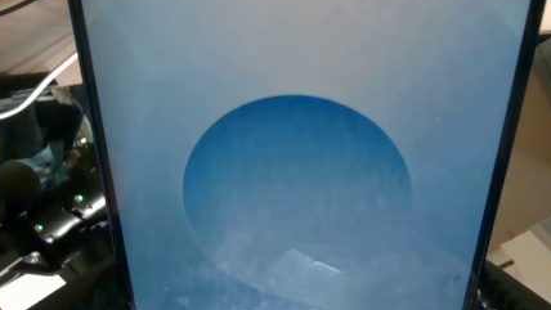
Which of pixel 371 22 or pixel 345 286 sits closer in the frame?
pixel 371 22

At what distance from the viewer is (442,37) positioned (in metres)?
0.07

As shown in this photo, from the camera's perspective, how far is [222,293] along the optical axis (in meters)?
0.09

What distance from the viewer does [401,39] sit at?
67mm

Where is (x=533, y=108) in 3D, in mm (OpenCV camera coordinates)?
(564, -101, 870)

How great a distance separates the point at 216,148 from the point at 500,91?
0.166 feet

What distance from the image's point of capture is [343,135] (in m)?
0.07

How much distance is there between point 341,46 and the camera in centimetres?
6.8

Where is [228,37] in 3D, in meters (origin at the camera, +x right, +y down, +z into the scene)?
(-0.008, -0.020, 0.069)

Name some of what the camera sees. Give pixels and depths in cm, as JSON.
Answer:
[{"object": "phone", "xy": [299, 158], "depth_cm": 7.7}]

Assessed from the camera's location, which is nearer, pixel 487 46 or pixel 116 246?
pixel 487 46

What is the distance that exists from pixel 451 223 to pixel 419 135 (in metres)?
0.02

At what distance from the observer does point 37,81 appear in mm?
640

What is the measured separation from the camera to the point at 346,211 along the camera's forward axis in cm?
8.1

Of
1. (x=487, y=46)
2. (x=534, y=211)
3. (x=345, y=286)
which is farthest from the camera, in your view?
(x=534, y=211)

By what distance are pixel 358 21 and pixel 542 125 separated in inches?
38.94

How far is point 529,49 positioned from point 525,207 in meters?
1.00

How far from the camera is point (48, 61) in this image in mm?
591
